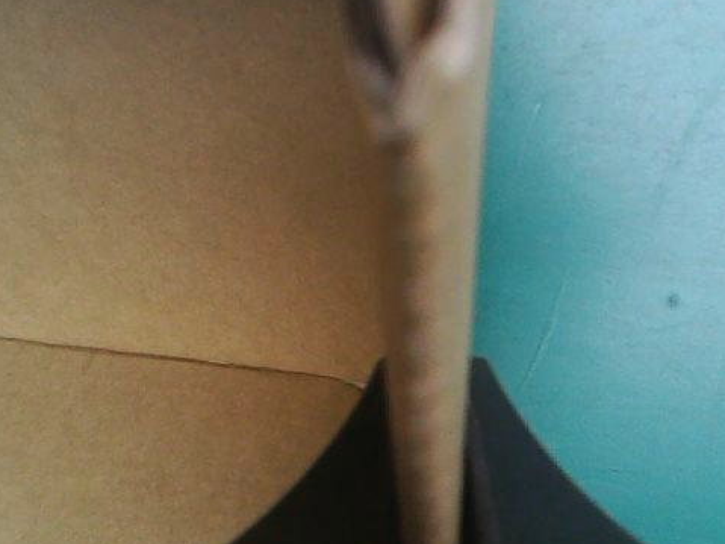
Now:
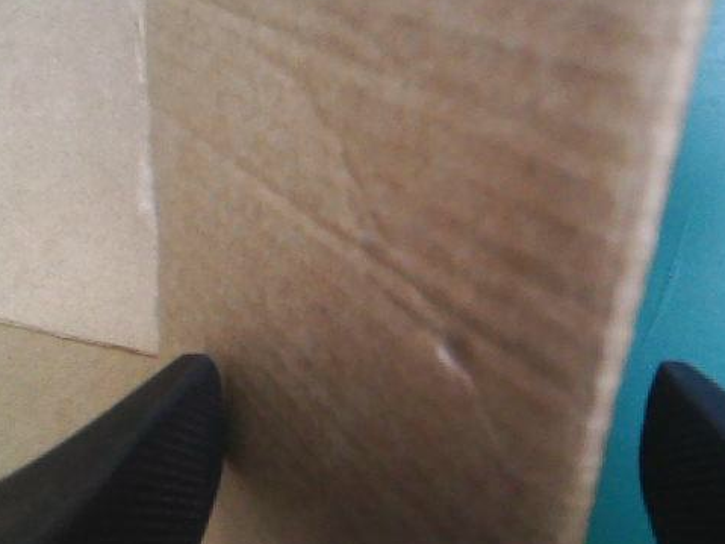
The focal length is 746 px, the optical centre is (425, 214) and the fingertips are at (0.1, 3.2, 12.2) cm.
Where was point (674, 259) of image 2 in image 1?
[551, 316]
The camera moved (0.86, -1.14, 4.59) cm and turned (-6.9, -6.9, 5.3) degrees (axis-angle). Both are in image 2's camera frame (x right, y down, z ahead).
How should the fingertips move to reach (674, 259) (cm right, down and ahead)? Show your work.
Match in image 1: (551, 316)
Lens distortion: small
Corrected for the turn = (551, 316) rotated by (6.9, 6.9, -5.3) degrees = (649, 211)
Parallax in y = 211 - 259 = -48 px
Pixels from centre = 211 - 214 = -3 px
Depth = (focal length × move down - pixels from centre × move ahead) / parallax = (746 × (-1.14) - (-3) × 4.59) / (-48) = (-850.44 - (-13.77)) / (-48) = -836.67 / (-48) = 17.4 cm
Right of the camera = (x - centre x) × depth / focal length = (674 - 425) × 17.4 / 746 = 5.8 cm
Down from the camera = (y - centre y) × depth / focal length = (259 - 214) × 17.4 / 746 = 1.0 cm
From the fingertips = (right, down, depth) - fingertips = (5.8, 1.0, 17.4) - (0.1, 3.2, 12.2) = (5.7, -2.2, 5.2) cm
Would closing now pinch that exact spot? no
